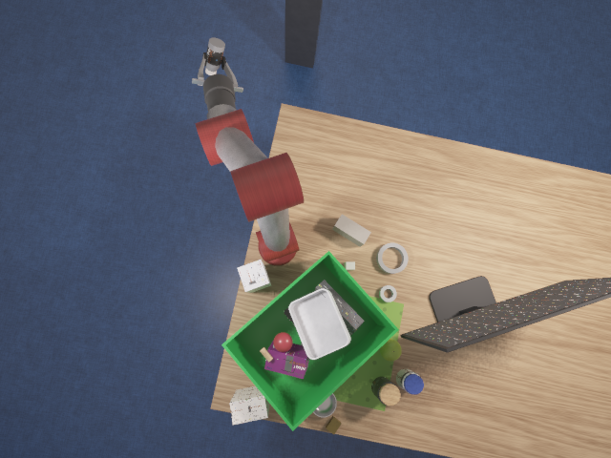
- Estimate the distance that separates the box at pixel <254, 277> and the block at pixel <351, 230>. Report lengths in meters.
= 0.38
- need distance the jar at pixel <386, 391> to point <231, 347>
Report lengths in meters.
= 0.48
- what is distance of the block at pixel <351, 230> to the camera
Report lengths in meters.
= 1.33
